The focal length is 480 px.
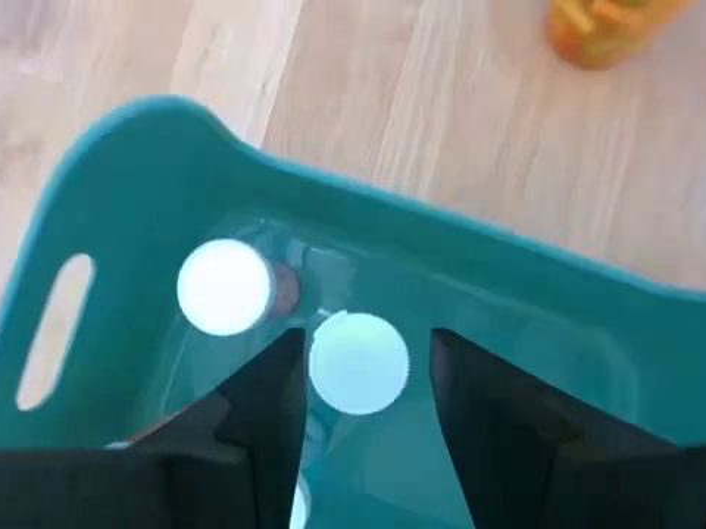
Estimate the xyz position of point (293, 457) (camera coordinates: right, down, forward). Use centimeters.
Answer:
(-1.1, 3.5, 8.5)

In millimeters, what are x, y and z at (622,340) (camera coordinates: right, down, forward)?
(98, 28, 178)

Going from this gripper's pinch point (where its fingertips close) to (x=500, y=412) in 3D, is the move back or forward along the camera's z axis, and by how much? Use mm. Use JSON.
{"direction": "back", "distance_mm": 37}

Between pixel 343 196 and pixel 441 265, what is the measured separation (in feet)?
0.18

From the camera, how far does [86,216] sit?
0.13m

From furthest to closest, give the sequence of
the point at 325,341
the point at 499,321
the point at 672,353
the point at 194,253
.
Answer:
the point at 499,321 > the point at 672,353 > the point at 194,253 > the point at 325,341

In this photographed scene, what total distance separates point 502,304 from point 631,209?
0.06m

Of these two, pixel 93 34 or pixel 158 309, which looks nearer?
pixel 158 309

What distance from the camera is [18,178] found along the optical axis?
0.649 ft

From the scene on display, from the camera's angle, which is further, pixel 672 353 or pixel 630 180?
pixel 630 180

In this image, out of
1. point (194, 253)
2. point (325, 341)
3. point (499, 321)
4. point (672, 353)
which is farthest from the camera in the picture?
point (499, 321)

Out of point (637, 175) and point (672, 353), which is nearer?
point (672, 353)

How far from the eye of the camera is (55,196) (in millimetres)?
116

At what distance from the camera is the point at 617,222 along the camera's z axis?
186 millimetres

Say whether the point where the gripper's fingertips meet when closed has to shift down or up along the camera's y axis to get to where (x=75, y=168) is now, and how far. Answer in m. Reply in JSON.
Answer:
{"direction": "up", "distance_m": 0.044}

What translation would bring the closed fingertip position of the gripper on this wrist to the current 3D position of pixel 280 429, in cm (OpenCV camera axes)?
(-1.6, 0.6, -3.5)

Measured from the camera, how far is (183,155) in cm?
13.5

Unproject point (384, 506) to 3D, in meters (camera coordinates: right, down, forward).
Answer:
(0.012, 0.093, 0.182)

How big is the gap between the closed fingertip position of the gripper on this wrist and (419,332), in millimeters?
79

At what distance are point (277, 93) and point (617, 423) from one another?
0.17m

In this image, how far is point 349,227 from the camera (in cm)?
17.5

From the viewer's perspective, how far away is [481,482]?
80mm

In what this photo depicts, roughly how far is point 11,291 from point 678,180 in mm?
225

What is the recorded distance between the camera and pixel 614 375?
0.593 feet

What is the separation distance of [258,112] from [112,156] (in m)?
0.09

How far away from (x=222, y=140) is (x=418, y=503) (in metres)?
0.15

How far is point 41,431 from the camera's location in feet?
0.44
